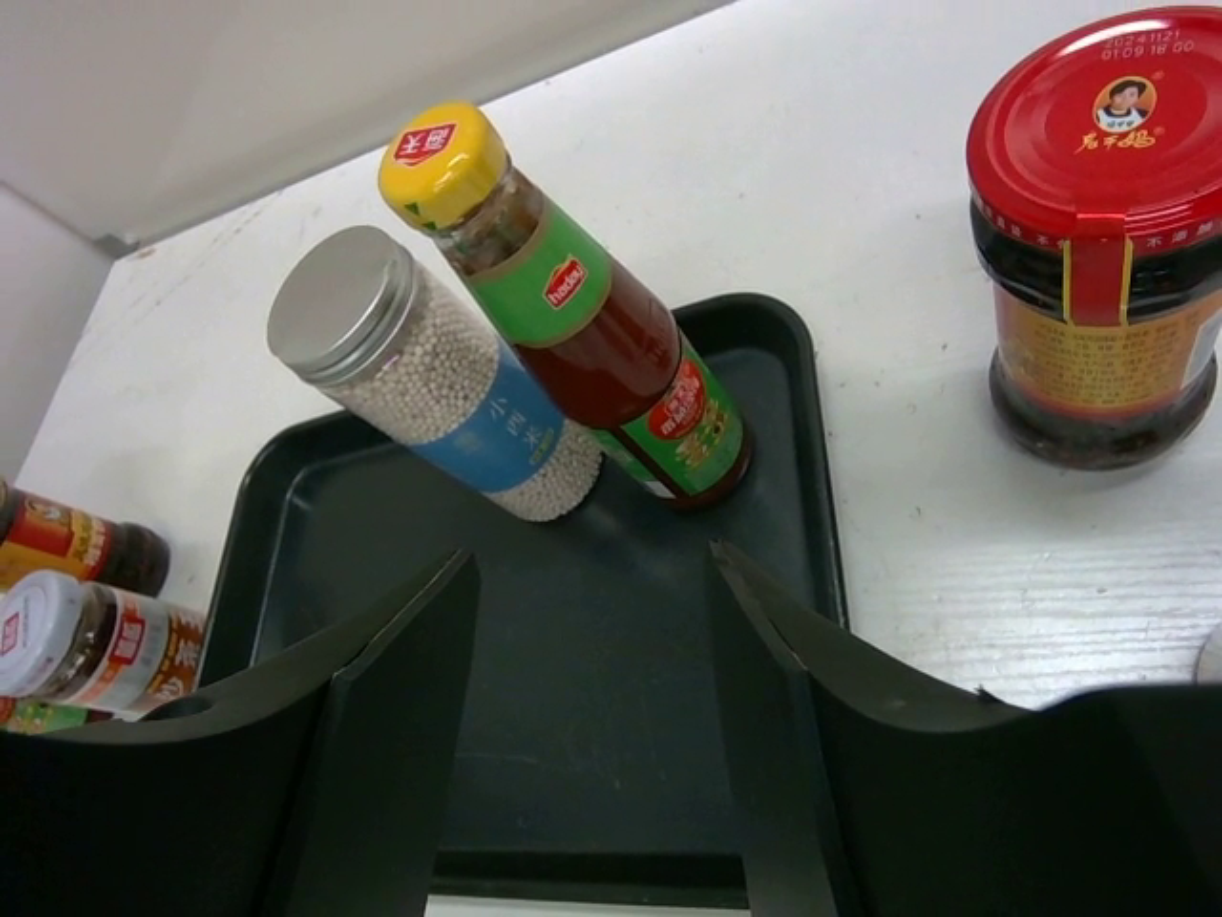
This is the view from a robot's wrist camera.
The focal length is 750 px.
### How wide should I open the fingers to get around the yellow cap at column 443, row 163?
Approx. 3.1 centimetres.

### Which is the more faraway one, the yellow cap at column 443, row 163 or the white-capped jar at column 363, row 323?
The white-capped jar.

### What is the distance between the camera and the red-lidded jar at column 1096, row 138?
Approx. 16.6 centimetres.

